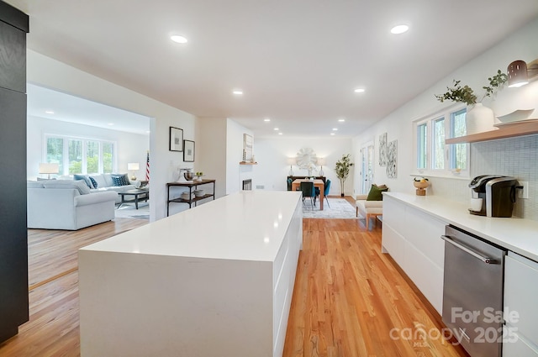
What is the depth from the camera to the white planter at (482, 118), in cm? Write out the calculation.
Edges: (480, 103), (480, 133)
Real span across the view: about 26.5 cm
Apparent span = 133 - 103 = 30 px
Focal length: about 260 px
Depth = focal length * real span / apparent span = 260 * 26.5 / 30 = 229.7 cm
